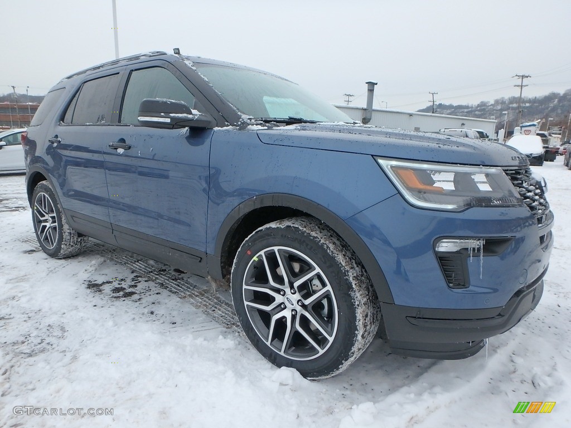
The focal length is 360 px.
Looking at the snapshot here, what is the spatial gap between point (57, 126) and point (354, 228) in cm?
336

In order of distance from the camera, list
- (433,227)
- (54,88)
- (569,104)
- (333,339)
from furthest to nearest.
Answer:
(569,104), (54,88), (333,339), (433,227)

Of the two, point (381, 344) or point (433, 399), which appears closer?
point (433, 399)

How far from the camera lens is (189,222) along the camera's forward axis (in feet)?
7.68

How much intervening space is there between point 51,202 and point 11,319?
5.06 ft

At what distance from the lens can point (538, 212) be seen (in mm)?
1736

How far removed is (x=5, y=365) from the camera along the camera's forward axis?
6.66 feet

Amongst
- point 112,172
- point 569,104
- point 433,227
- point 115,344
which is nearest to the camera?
point 433,227

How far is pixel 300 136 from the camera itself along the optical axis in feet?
6.17

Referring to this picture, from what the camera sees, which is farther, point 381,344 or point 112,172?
point 112,172

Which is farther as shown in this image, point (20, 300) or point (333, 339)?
point (20, 300)

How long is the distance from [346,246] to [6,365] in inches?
78.8

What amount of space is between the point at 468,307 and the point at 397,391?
24.9 inches

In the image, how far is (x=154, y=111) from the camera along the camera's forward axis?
2121mm

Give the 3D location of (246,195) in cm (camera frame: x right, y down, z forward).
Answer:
(-22, -10, 201)

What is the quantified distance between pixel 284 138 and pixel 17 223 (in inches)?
206

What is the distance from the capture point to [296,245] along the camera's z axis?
72.6 inches

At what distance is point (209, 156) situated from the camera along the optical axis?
2174mm

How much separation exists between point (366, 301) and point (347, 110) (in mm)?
21672

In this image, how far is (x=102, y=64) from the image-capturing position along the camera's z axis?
11.4 ft

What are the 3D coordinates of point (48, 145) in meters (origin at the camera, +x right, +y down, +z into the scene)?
(-2.38, -0.68, 3.62)

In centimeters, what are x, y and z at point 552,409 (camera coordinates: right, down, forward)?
(128, 94, 173)

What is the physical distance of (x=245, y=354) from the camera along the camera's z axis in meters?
2.13
